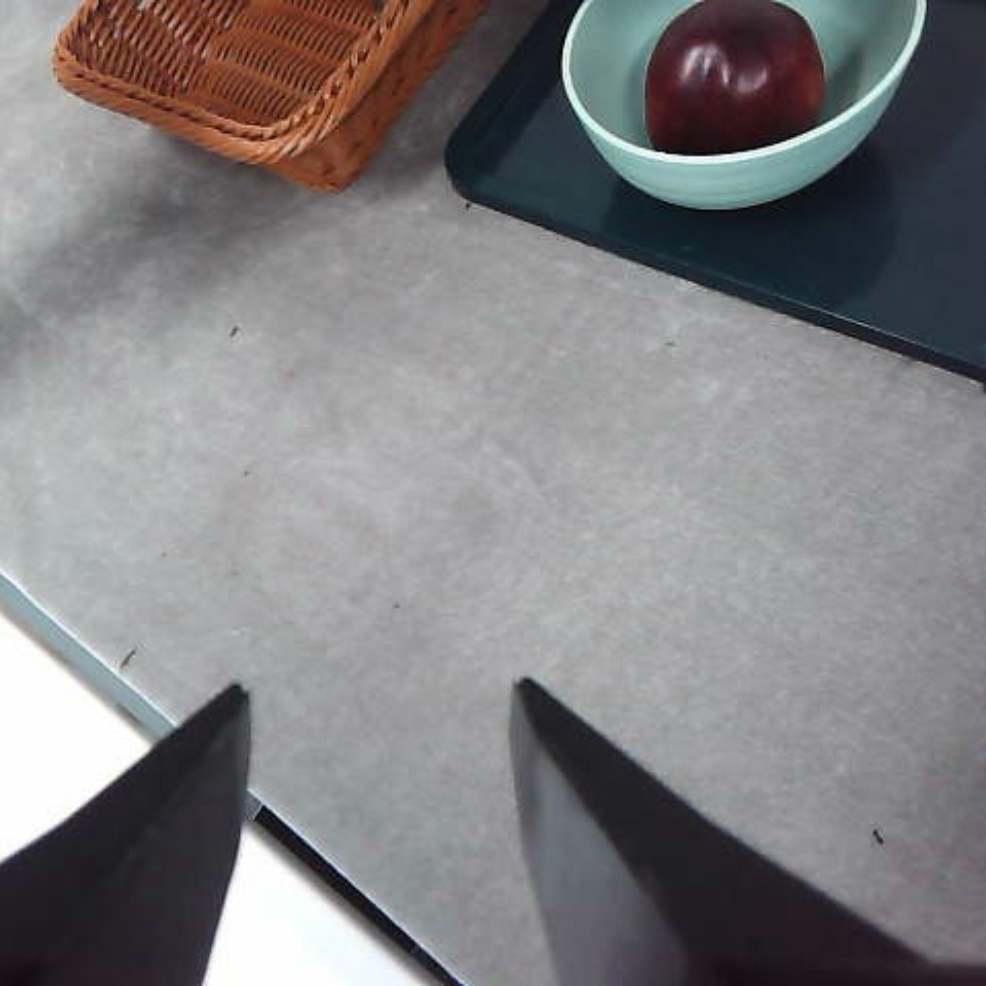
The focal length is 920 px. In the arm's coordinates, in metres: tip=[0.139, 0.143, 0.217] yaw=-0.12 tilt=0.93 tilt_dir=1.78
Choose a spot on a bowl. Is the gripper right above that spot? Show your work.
Bowl: pixel (867, 40)
Going straight down, the gripper lands at: (631, 873)
Error right in the picture ≈ 0.124 m
Error up in the picture ≈ 0.275 m
Picture right, in the arm's axes = (cos(yaw), sin(yaw)) = (cos(-0.12), sin(-0.12)) = (0.993, -0.120)
Picture up, in the arm's axes = (-sin(yaw), cos(yaw)) = (0.120, 0.993)
Move = error right × picture right + error up × picture up = 0.124 × (0.993, -0.120) + 0.275 × (0.120, 0.993) = (0.156, 0.258) m
New position = tip + move = (0.139, 0.143) + (0.156, 0.258) = (0.295, 0.401) m
Distance to move = √(0.156² + 0.258²) = 0.301 m
Lined up (within 0.02 m)? 0.301 ≥ 0.02, so no
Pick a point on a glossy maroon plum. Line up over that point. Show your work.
Glossy maroon plum: pixel (736, 72)
Going straight down, the gripper lands at: (631, 873)
Error right in the picture ≈ 0.076 m
Error up in the picture ≈ 0.249 m
Picture right, in the arm's axes = (cos(yaw), sin(yaw)) = (cos(-0.12), sin(-0.12)) = (0.993, -0.120)
Picture up, in the arm's axes = (-sin(yaw), cos(yaw)) = (0.120, 0.993)
Move = error right × picture right + error up × picture up = 0.076 × (0.993, -0.120) + 0.249 × (0.120, 0.993) = (0.105, 0.238) m
New position = tip + move = (0.139, 0.143) + (0.105, 0.238) = (0.244, 0.381) m
Distance to move = √(0.105² + 0.238²) = 0.260 m
Lined up already (within 0.02 m)? 0.260 ≥ 0.02, so no
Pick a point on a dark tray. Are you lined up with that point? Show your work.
Dark tray: pixel (890, 255)
Going straight down, the gripper lands at: (631, 873)
Error right in the picture ≈ 0.117 m
Error up in the picture ≈ 0.201 m
Picture right, in the arm's axes = (cos(yaw), sin(yaw)) = (cos(-0.12), sin(-0.12)) = (0.993, -0.120)
Picture up, in the arm's axes = (-sin(yaw), cos(yaw)) = (0.120, 0.993)
Move = error right × picture right + error up × picture up = 0.117 × (0.993, -0.120) + 0.201 × (0.120, 0.993) = (0.140, 0.186) m
New position = tip + move = (0.139, 0.143) + (0.140, 0.186) = (0.279, 0.329) m
Distance to move = √(0.140² + 0.186²) = 0.233 m
Lined up (within 0.02 m)? 0.233 ≥ 0.02, so no
